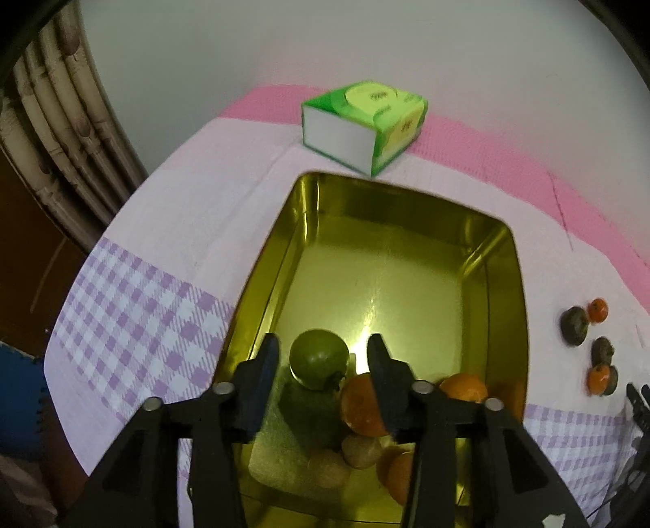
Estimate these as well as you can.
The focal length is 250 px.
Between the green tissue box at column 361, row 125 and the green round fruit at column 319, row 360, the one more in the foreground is the green round fruit.
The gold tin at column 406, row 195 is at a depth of 17.4 cm.
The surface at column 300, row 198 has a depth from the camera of 18.5 cm.
